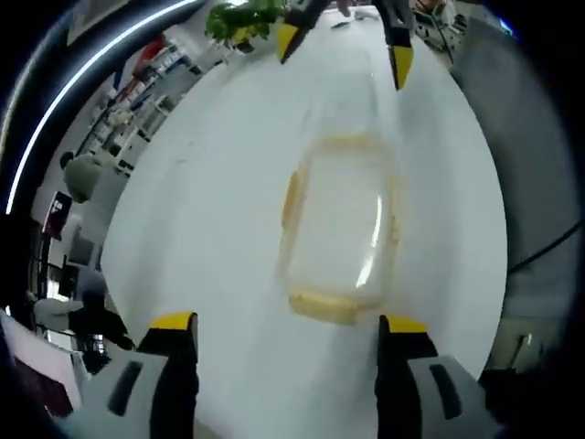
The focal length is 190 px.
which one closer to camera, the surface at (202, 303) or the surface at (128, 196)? the surface at (202, 303)
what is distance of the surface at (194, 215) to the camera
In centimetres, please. ~29.2 centimeters
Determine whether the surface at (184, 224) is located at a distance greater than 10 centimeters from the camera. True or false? true
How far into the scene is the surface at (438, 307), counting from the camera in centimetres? ~11.9 centimeters
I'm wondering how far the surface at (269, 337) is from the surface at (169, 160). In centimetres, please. ~51.9 centimeters
